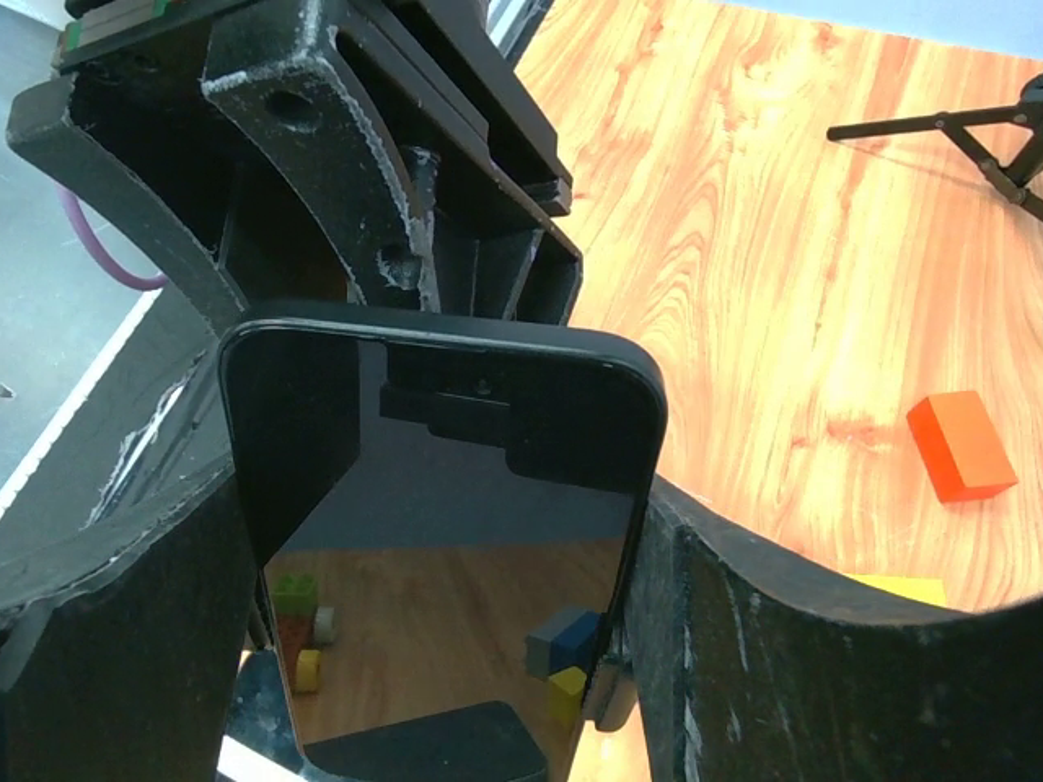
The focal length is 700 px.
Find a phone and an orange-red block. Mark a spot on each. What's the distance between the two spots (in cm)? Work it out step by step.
Phone: at (445, 439), depth ~ 11.0 cm
Orange-red block: at (950, 419), depth ~ 34.5 cm
Offset across the image ~ 24.3 cm
Depth offset = 34.5 - 11.0 = 23.5 cm
Total distance = sqrt(offset across the image**2 + depth offset**2) = sqrt(24.3**2 + 23.5**2) = 33.8 cm
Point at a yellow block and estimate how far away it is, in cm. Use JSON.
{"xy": [571, 680], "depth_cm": 13.7}
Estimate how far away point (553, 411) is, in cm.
10.6
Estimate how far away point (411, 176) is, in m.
0.12
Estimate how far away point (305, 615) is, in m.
0.14
